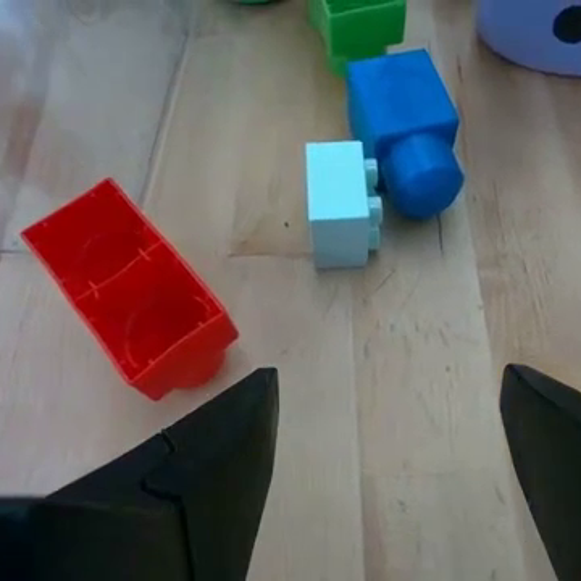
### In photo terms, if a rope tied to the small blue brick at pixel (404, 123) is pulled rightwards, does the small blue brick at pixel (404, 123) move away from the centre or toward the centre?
Away from the centre.

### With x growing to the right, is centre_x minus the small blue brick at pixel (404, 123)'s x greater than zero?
No.

